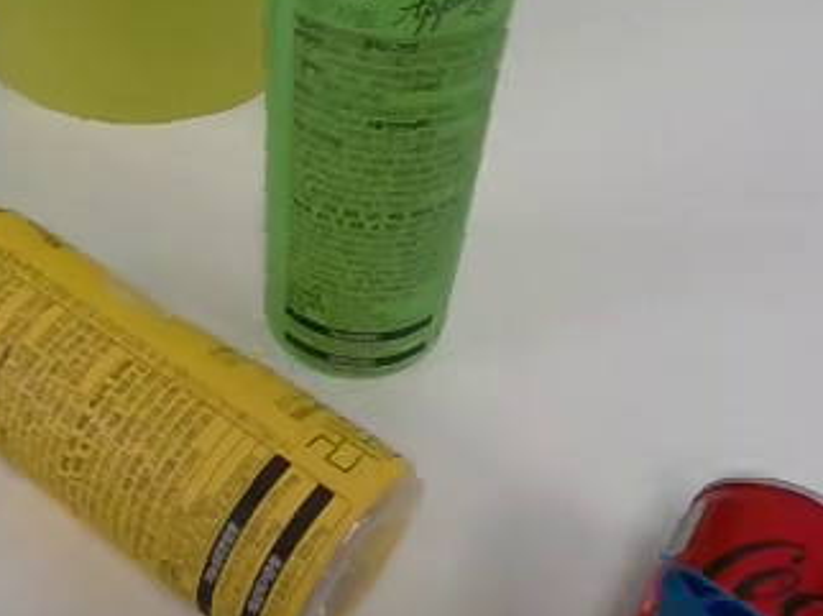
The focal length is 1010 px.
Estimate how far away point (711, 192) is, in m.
0.402
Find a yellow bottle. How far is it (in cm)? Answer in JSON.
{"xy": [231, 486], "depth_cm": 24.1}
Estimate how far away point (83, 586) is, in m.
0.288
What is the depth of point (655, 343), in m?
0.351
